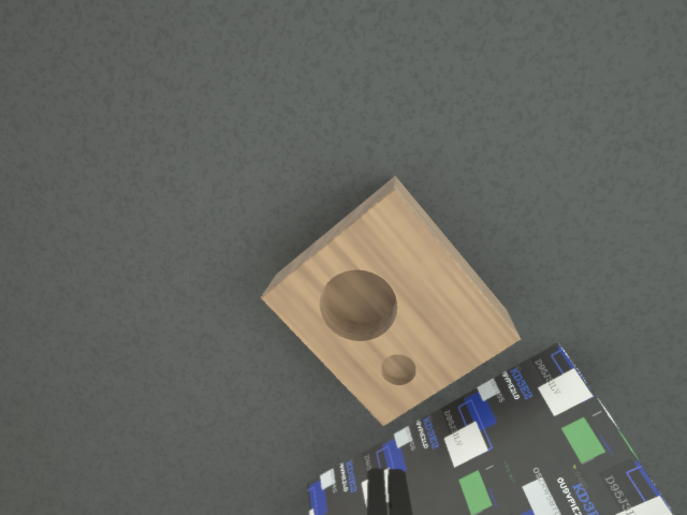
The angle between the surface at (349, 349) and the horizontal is 0°.
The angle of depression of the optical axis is 70°.
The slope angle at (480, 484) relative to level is 65°.
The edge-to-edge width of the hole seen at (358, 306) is 0.03m.
